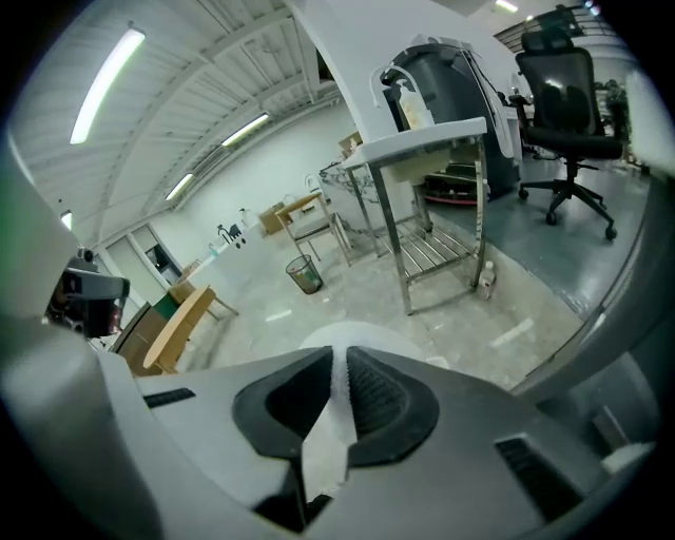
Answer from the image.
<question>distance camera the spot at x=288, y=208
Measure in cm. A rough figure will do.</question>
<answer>107 cm</answer>
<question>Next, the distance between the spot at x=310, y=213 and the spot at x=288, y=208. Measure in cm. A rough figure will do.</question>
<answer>379 cm</answer>
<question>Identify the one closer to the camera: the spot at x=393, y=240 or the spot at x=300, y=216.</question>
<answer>the spot at x=393, y=240</answer>
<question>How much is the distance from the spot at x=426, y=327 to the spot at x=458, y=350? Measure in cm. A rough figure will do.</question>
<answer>19 cm</answer>
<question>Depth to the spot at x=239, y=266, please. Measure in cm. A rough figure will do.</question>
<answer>230 cm</answer>
